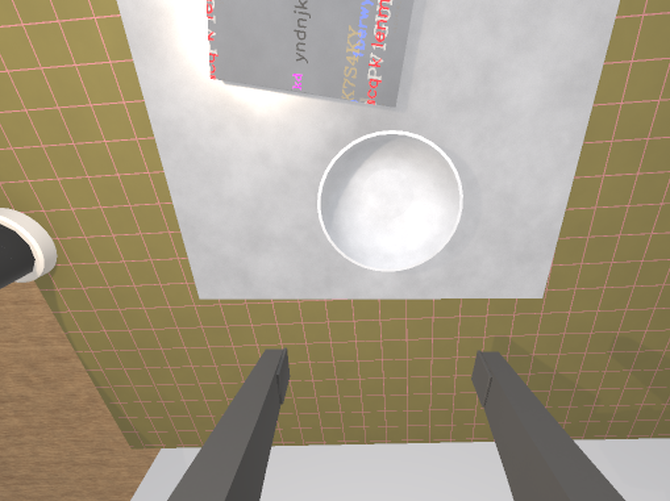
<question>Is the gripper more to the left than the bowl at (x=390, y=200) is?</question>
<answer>Yes.</answer>
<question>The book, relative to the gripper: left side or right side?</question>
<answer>Left.</answer>
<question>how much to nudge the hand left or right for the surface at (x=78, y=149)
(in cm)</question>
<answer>31.1 centimetres left.</answer>
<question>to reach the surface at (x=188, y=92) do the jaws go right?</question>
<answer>No.</answer>
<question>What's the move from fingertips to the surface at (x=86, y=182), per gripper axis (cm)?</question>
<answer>31.5 centimetres left / 1.2 centimetres up / 27.2 centimetres forward.</answer>
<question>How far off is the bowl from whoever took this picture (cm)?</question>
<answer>37.4 centimetres.</answer>
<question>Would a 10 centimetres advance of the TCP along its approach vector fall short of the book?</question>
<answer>Yes.</answer>
